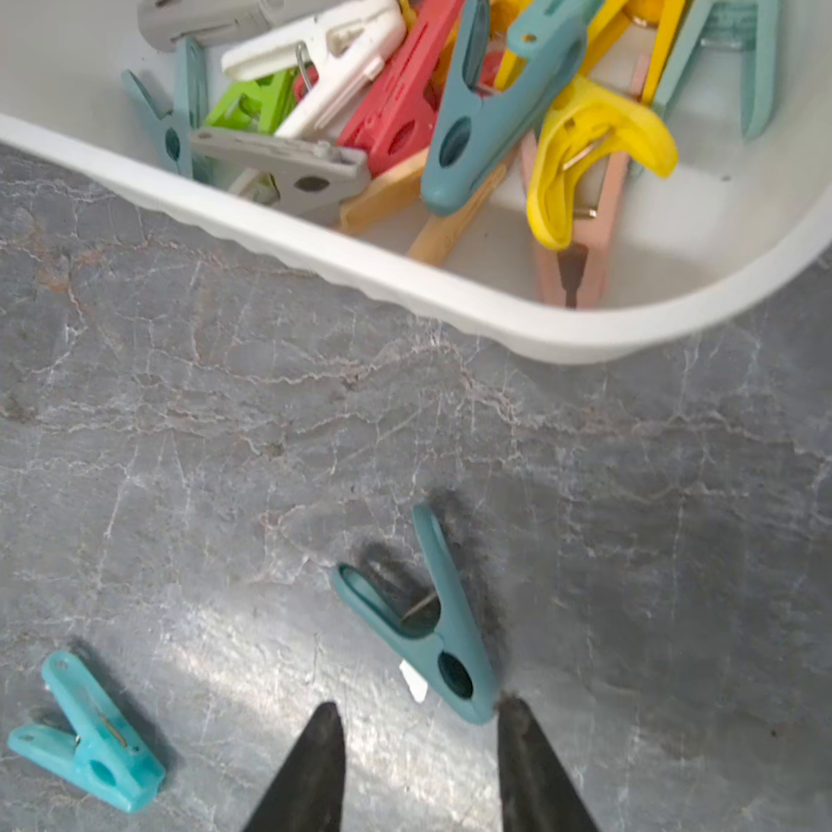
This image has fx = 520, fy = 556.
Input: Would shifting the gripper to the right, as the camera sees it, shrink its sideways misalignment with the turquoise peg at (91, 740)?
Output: no
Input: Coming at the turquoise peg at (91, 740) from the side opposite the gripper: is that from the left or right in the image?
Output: left
